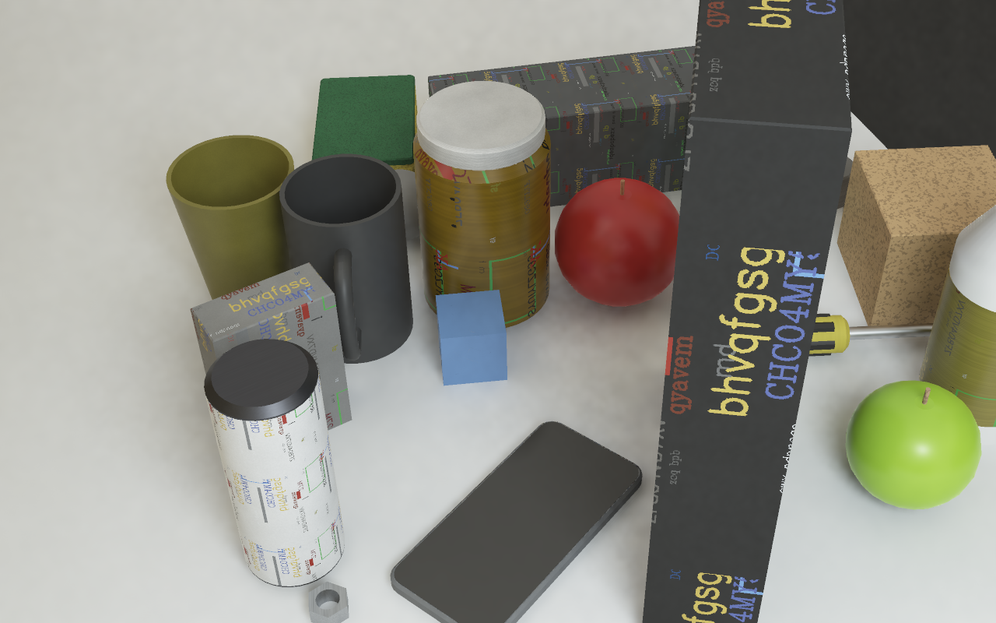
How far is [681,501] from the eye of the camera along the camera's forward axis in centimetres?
58.1

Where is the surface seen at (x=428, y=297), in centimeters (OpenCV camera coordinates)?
(-4.4, -0.9, 82.7)

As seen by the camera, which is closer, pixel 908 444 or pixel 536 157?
pixel 908 444

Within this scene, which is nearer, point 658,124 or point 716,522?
point 716,522

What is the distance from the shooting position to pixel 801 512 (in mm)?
710

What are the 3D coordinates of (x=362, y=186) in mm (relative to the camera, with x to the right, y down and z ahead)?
(-82, -76, 794)

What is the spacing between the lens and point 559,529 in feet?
2.277

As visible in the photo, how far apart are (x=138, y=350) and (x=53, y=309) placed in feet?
0.244

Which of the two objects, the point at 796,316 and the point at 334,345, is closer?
the point at 796,316

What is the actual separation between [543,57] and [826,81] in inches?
24.35

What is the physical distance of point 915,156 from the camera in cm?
82.0

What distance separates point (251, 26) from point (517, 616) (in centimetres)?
64.0

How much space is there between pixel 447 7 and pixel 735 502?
66.8 centimetres

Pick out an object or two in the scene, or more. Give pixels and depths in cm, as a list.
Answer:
- jar [485, 195]: 74.4 cm
- mug [353, 247]: 74.2 cm

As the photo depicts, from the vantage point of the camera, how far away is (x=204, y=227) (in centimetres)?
77.5

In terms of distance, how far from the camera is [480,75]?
90.5 cm

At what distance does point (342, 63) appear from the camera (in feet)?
3.485

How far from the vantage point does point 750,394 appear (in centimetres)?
53.0
